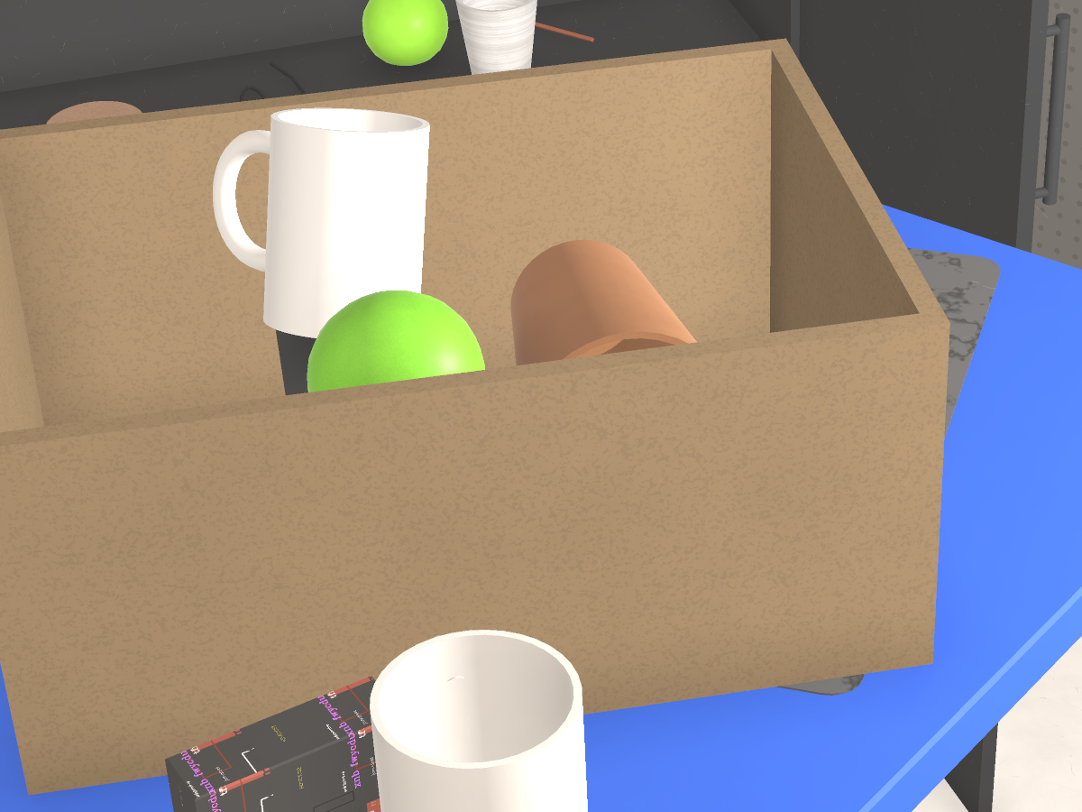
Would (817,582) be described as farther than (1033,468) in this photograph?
No

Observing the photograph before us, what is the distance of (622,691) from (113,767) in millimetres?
211

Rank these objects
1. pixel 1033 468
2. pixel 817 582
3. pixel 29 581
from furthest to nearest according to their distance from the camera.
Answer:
pixel 1033 468, pixel 817 582, pixel 29 581

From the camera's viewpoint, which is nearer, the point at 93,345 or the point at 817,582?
the point at 817,582

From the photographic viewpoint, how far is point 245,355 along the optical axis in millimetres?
1229

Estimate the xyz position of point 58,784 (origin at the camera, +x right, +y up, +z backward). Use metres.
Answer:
(-0.196, -0.154, -1.032)

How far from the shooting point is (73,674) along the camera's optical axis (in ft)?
3.289

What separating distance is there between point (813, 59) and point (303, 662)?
1.351 m

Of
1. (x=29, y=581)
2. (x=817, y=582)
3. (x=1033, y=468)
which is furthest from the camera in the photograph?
(x=1033, y=468)

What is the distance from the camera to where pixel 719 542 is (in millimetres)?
1020

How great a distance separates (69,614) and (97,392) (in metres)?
0.257

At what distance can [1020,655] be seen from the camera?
1080 millimetres

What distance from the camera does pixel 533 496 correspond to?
992 mm

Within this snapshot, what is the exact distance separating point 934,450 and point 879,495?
0.029 metres

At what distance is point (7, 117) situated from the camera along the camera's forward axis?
7.556ft

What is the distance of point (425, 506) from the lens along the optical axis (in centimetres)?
98.6

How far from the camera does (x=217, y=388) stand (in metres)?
1.237

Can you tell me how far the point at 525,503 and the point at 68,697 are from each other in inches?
7.79

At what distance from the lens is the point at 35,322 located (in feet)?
3.938

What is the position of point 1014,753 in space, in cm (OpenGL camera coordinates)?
(44.3, -32.5, -237.4)

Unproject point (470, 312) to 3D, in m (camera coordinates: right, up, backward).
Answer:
(-0.034, 0.045, -1.237)

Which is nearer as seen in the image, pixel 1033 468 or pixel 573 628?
pixel 573 628
